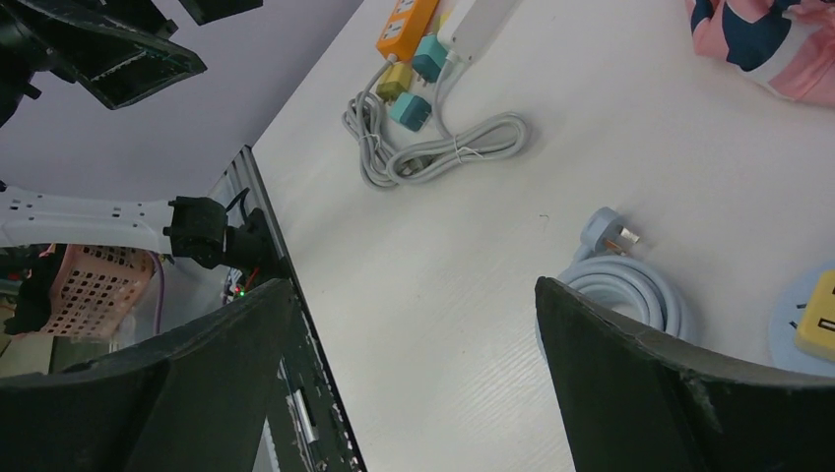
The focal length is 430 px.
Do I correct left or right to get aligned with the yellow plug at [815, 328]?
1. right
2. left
1

